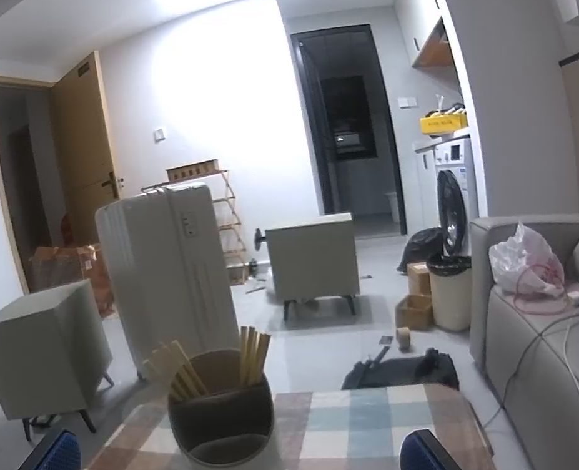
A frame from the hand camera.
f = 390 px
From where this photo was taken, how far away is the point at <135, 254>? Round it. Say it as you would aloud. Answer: three feet
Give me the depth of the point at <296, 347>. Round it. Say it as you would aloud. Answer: five feet
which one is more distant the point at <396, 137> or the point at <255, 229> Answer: the point at <396, 137>
